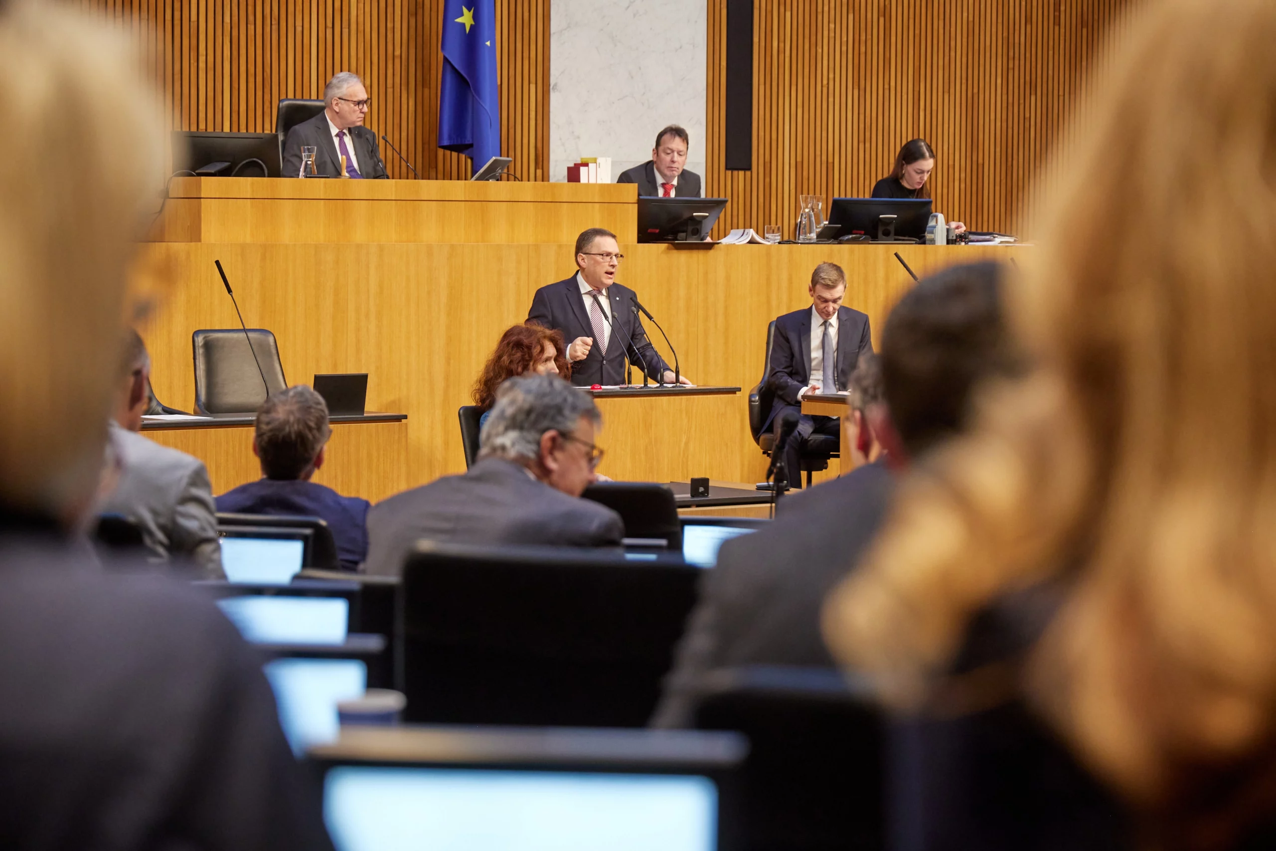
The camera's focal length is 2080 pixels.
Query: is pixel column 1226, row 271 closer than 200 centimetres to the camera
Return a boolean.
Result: False
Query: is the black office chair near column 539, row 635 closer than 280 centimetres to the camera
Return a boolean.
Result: False
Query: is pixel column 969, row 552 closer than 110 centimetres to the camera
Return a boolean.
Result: False
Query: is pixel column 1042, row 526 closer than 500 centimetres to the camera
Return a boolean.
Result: True
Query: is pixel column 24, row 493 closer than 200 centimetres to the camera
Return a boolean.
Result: False
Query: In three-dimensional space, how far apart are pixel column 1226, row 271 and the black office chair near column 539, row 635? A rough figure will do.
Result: 191 centimetres
